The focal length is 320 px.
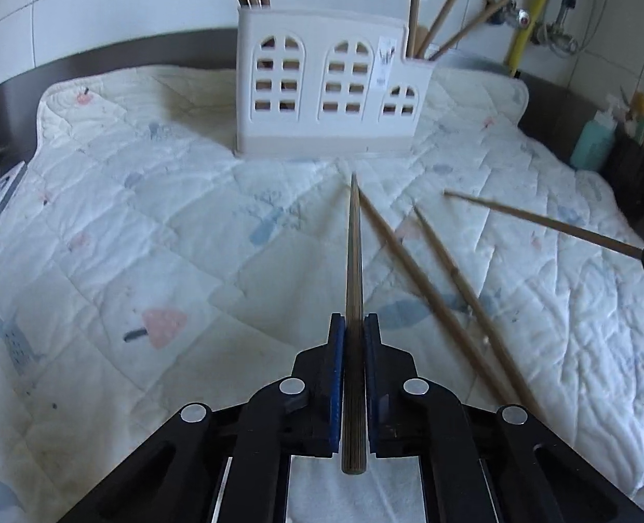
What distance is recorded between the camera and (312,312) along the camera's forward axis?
0.18 m

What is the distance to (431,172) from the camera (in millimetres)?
306

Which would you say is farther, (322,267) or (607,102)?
(607,102)

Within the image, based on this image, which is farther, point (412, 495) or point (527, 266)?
point (527, 266)

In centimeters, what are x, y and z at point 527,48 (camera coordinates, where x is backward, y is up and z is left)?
(-39.5, 38.9, -36.7)

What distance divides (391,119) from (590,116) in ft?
1.64

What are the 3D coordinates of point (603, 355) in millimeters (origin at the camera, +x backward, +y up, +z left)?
(-155, -73, -198)

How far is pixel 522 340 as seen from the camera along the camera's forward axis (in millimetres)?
168

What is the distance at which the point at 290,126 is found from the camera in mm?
277

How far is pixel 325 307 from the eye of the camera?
0.588 feet

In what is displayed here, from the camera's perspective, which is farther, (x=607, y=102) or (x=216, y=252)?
(x=607, y=102)

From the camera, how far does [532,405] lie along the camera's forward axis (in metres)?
0.14

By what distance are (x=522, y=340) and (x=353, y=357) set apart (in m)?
0.13

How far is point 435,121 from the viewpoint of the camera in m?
0.42

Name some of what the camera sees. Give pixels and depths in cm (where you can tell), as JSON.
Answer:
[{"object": "teal bottle", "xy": [592, 146], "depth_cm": 37.9}, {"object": "white quilted mat", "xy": [146, 244], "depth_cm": 19.8}, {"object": "long wooden chopstick", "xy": [353, 250]}, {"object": "white utensil holder", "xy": [333, 83], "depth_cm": 25.2}]

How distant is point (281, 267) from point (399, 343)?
0.08 metres

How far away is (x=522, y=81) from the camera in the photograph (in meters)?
0.42

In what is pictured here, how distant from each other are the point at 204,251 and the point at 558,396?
239 mm
